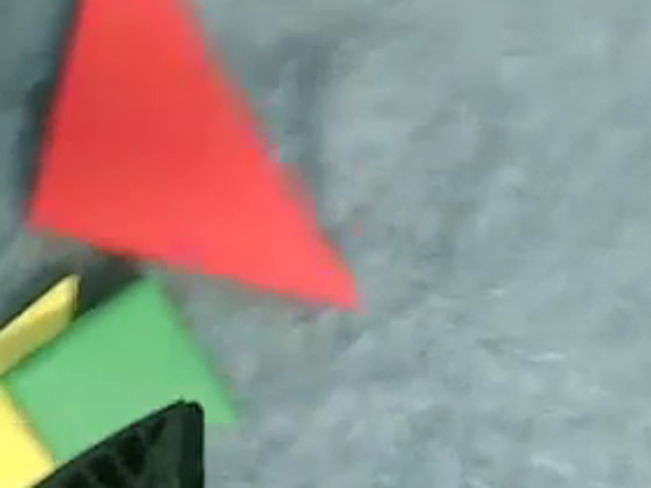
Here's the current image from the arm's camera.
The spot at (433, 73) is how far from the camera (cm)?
22.4 cm
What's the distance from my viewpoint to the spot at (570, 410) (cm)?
22.7 cm
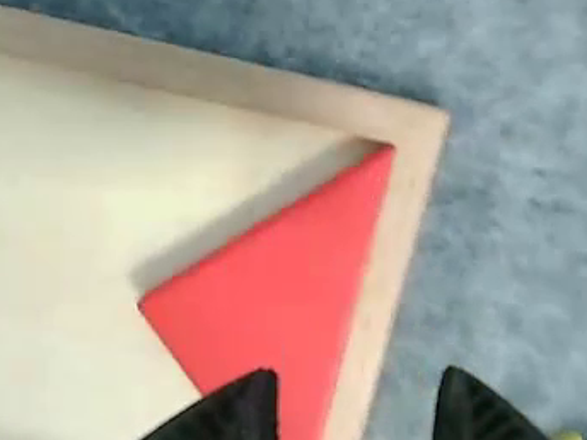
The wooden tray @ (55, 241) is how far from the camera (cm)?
18.3 cm
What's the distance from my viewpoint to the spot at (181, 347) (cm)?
17.8 cm
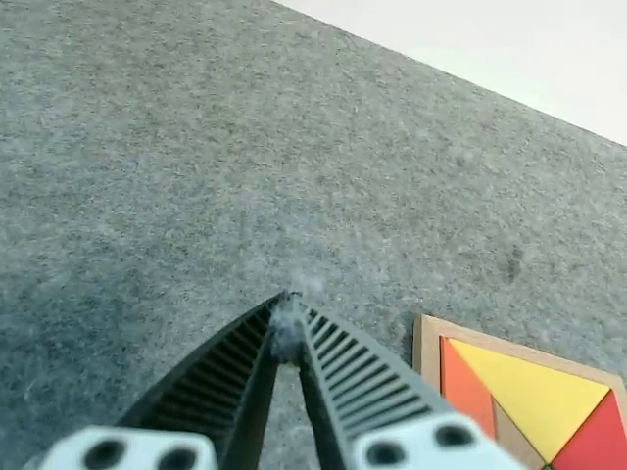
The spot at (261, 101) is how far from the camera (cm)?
30.9 cm
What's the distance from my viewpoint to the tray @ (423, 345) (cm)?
21.6 cm
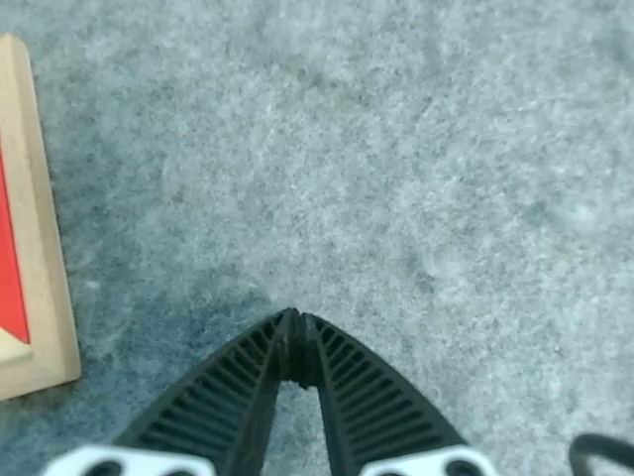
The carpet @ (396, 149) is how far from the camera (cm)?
14.1 cm
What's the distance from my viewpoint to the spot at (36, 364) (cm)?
13.5 cm
